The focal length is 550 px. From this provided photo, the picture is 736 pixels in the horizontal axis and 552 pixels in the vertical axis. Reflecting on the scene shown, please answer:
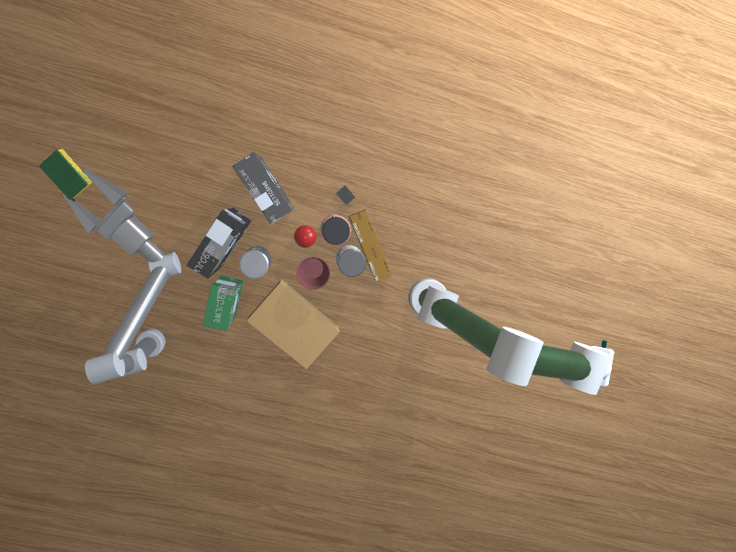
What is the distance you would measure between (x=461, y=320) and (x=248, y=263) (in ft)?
1.789

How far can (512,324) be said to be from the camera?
1.598 m

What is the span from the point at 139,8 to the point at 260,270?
2.352 ft

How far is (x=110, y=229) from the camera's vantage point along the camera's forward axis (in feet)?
4.308

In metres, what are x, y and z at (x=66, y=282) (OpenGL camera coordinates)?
(-0.792, -0.018, -1.449)

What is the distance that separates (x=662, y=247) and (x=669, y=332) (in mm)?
259

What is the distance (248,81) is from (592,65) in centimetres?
93.1

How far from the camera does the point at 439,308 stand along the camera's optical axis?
134.8cm

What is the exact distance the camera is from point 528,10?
1.471 meters

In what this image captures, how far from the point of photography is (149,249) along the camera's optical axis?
132.1cm

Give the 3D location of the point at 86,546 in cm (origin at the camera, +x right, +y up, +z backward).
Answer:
(-79.9, -76.8, -156.1)

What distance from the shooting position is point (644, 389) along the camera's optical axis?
1674mm

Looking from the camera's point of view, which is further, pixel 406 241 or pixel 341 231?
pixel 406 241

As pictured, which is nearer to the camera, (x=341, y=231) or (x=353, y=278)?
(x=341, y=231)

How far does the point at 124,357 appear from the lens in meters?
1.248

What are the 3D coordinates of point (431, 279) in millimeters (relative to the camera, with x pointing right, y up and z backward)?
(178, -9, -1533)

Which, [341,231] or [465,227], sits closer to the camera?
[341,231]

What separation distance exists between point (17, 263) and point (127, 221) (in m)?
0.383

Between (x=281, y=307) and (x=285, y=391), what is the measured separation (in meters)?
0.260

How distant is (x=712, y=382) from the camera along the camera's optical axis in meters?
1.695

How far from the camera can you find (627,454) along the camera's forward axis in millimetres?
1701
